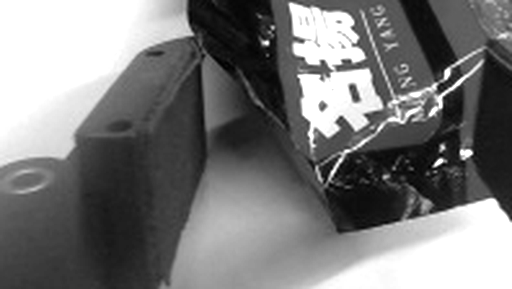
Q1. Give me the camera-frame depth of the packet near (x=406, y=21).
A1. 12.0 cm

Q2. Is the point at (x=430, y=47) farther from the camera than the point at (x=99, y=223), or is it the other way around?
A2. the point at (x=430, y=47)

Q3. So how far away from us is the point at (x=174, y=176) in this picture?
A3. 8.7 cm

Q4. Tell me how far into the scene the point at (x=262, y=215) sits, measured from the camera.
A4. 11.1 cm

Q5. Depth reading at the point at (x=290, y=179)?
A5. 11.6 cm

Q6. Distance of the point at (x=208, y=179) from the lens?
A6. 11.1 cm

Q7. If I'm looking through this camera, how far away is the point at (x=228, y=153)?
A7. 11.5 cm

